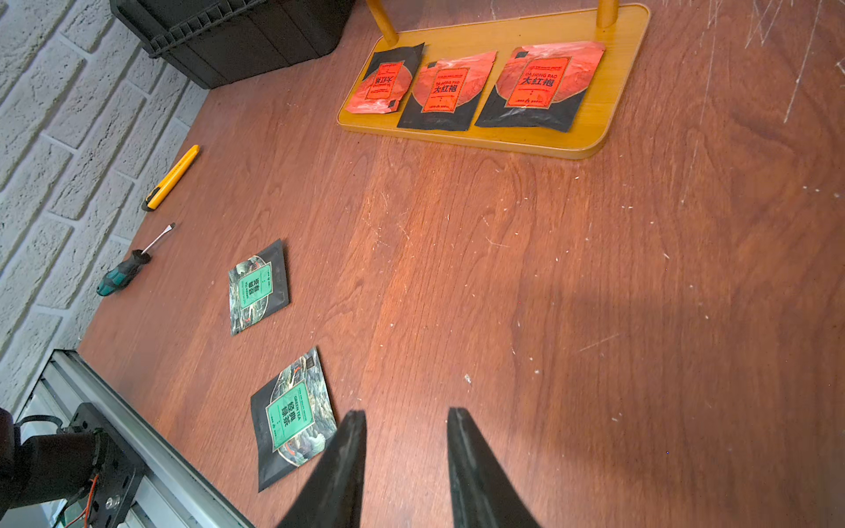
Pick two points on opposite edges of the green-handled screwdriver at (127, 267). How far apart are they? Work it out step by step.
Real size: about 17.2 cm
Endpoints: (101, 295), (173, 222)
Apparent size = sqrt((173 - 101)^2 + (295 - 222)^2) = 103 px
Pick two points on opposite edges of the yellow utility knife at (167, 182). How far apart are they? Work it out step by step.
Real size: about 15.7 cm
Endpoints: (145, 210), (198, 145)
Apparent size = sqrt((198 - 145)^2 + (210 - 145)^2) = 84 px
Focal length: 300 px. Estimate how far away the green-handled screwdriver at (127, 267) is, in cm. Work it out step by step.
Distance = focal length * real size / apparent size = 300 * 17.2 / 103 = 50.1 cm
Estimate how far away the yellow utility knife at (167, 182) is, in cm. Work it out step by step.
Distance = focal length * real size / apparent size = 300 * 15.7 / 84 = 56.1 cm
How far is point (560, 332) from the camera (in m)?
0.20
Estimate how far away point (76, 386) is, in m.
0.45
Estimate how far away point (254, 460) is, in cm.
27.1
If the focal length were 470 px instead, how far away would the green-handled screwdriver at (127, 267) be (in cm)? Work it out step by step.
Distance = focal length * real size / apparent size = 470 * 17.2 / 103 = 78.5 cm
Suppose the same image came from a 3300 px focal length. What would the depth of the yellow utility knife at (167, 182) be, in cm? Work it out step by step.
Distance = focal length * real size / apparent size = 3300 * 15.7 / 84 = 616.8 cm
